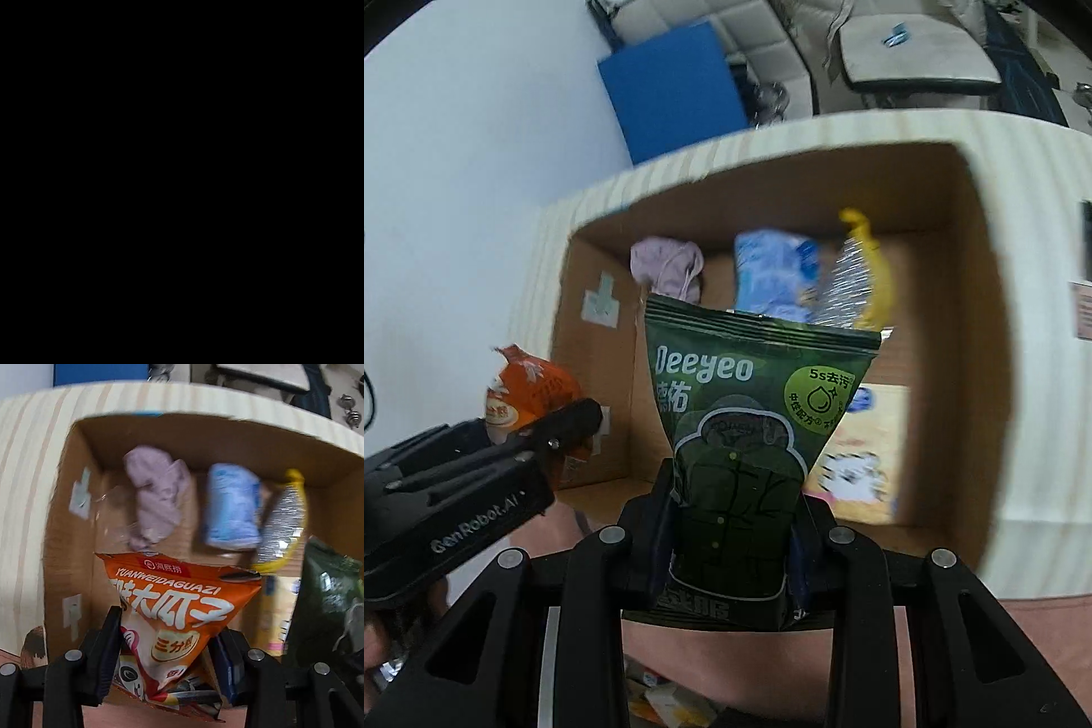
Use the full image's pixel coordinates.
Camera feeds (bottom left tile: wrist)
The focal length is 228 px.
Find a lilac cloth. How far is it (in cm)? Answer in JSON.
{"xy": [156, 500], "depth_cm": 21.3}
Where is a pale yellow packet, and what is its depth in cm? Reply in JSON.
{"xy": [273, 611], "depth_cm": 21.5}
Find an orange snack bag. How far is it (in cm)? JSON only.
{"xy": [176, 615], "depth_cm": 8.2}
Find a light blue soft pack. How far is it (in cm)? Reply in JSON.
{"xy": [232, 507], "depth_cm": 22.2}
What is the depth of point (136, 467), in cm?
20.0
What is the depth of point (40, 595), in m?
0.259
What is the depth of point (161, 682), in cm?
8.6
